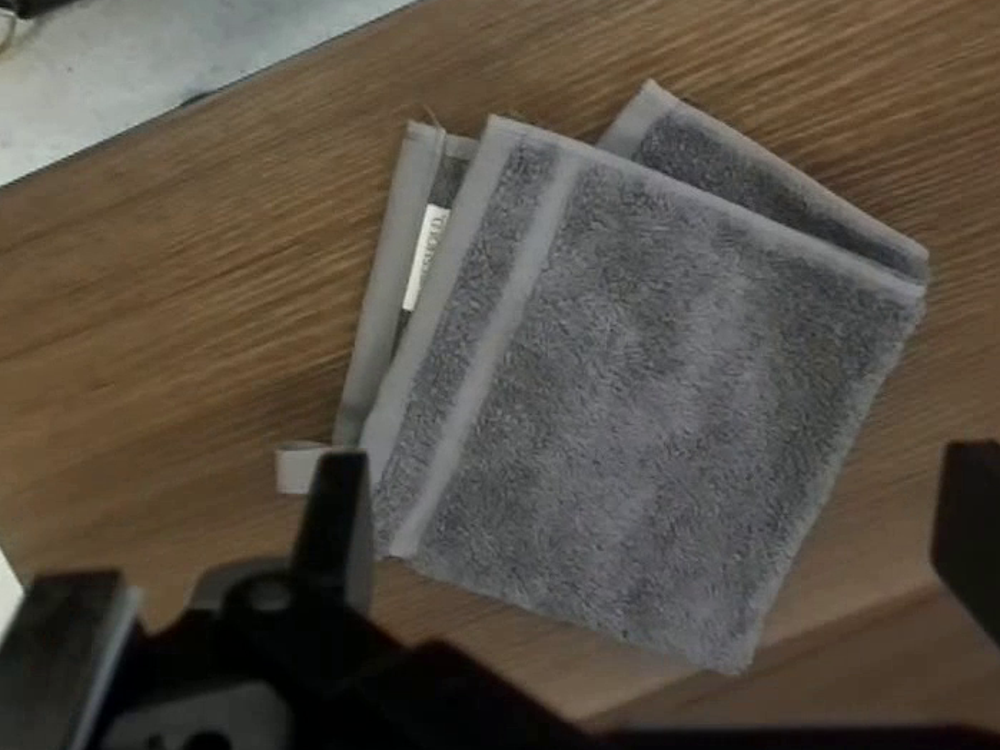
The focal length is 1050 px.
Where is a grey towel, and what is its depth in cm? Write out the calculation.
Location: (653, 382)
Opposite edges: (509, 604), (744, 136)
Size in pixels = sqrt((744 - 509)^2 + (604 - 136)^2) = 524 px
Real size: about 18.5 cm
Distance = focal length * real size / size in pixels = 1050 * 18.5 / 524 = 37.1 cm
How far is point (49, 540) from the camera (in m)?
0.413
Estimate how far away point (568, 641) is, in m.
0.405
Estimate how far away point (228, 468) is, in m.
0.402
